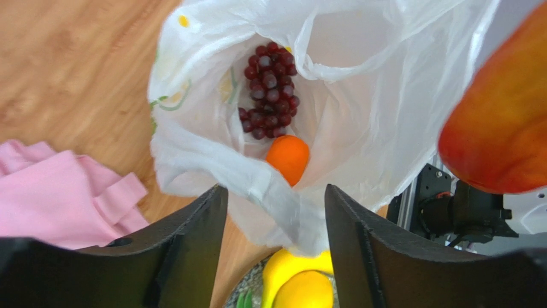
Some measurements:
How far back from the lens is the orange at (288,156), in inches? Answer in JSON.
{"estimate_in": 15.4}
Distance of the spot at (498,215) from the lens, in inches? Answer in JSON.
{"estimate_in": 14.1}
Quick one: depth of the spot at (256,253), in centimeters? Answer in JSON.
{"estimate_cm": 38.8}
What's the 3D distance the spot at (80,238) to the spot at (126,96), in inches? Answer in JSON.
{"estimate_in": 7.8}
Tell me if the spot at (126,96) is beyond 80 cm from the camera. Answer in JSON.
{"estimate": false}
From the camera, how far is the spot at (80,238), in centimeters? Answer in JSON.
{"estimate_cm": 30.2}
